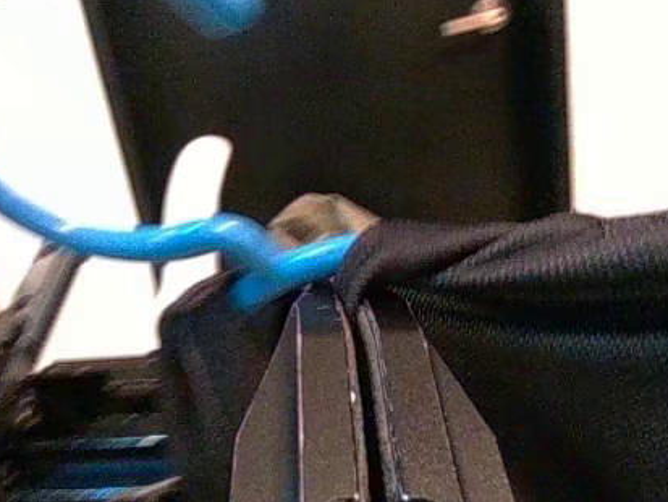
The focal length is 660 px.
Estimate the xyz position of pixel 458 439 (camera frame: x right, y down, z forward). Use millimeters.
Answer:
(13, 20, 72)

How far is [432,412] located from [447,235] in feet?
0.102

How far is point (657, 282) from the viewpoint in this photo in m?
0.089

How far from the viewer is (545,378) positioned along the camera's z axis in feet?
0.337

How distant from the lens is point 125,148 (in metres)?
0.990

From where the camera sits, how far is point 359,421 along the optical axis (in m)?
0.073

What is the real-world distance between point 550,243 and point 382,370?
0.031 meters

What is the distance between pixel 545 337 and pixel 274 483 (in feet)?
0.162

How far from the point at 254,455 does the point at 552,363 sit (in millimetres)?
51

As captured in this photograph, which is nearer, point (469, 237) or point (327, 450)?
point (327, 450)

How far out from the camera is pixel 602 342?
0.324ft

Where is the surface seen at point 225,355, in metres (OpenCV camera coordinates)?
(-0.018, 0.017, 0.109)

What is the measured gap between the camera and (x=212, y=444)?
0.107m

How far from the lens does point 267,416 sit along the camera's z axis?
0.245 feet

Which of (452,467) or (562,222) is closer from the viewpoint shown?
(452,467)

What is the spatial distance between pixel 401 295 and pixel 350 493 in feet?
0.112

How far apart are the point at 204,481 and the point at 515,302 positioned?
2.19 inches

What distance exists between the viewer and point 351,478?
6.6 cm

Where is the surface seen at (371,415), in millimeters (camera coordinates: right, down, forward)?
(4, 19, 77)

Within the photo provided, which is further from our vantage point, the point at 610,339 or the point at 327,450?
the point at 610,339

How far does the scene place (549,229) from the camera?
0.317ft
